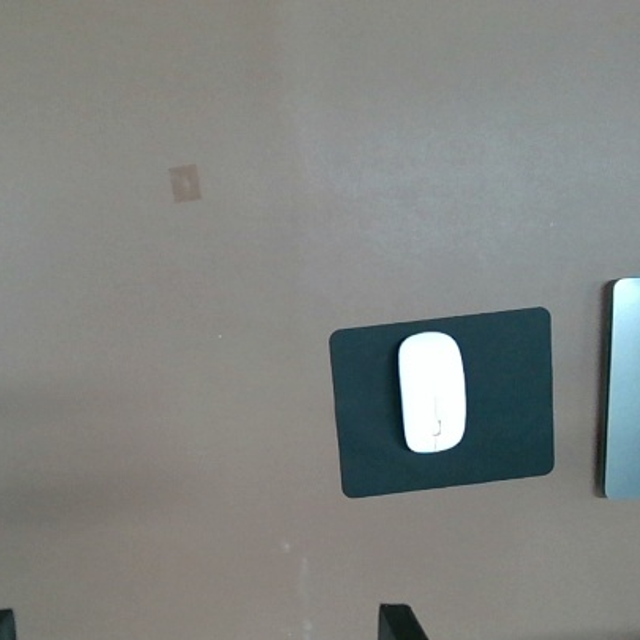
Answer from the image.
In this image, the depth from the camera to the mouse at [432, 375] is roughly 555 mm.
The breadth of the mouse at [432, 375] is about 60 mm.
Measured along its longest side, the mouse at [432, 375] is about 113 mm.
